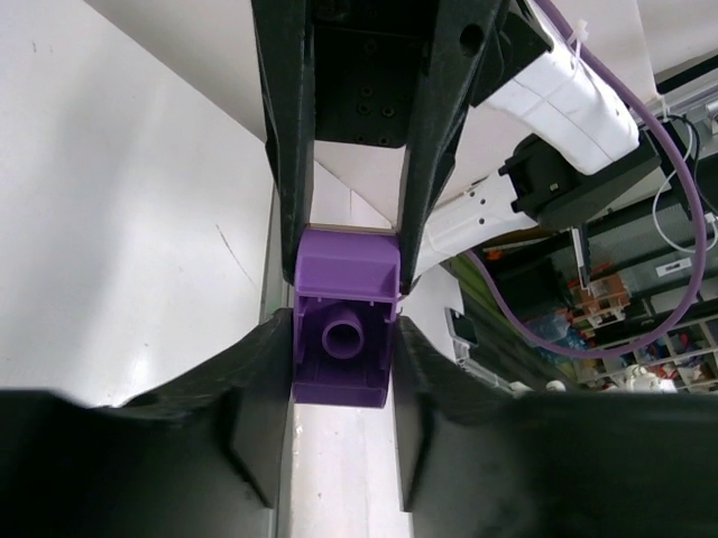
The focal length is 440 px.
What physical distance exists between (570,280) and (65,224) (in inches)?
171.25

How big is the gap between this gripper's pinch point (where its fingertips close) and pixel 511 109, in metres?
0.24

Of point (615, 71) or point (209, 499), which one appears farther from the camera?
point (615, 71)

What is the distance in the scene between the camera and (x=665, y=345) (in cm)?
495.6

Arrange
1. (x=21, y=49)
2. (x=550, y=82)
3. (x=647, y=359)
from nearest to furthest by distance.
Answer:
(x=550, y=82), (x=21, y=49), (x=647, y=359)

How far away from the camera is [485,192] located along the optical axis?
19.33 inches

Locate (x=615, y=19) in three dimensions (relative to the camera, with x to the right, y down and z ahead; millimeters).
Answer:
(362, -359, 616)

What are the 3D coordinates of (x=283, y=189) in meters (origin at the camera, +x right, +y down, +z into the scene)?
(-0.024, -0.026, 0.140)

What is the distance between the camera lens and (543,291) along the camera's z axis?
13.536ft

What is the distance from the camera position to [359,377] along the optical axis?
0.479ft

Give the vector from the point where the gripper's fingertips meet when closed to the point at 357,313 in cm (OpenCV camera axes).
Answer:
(0.5, -0.4, -0.7)

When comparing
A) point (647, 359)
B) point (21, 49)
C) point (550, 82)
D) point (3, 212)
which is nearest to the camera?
point (550, 82)

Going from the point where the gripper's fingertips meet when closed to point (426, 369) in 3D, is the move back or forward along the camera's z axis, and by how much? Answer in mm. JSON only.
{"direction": "back", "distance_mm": 56}

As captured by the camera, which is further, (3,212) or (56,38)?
(56,38)

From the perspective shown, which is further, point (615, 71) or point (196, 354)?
point (615, 71)

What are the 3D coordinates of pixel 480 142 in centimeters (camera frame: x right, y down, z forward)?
(21.5, -23.1, 77.8)

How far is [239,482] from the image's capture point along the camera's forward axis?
8.1cm

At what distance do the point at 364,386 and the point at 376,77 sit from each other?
11.6 centimetres

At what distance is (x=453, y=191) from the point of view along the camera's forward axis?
882 mm

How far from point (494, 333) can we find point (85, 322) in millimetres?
3874

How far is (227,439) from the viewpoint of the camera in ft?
0.24

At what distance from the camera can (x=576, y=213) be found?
44.4 cm

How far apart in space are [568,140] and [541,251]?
13.573ft

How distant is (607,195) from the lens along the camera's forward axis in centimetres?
41.9

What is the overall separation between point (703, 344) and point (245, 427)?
603.6 centimetres

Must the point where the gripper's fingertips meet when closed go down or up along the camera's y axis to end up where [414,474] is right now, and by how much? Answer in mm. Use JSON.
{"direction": "down", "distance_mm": 20}

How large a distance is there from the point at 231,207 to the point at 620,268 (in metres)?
4.83
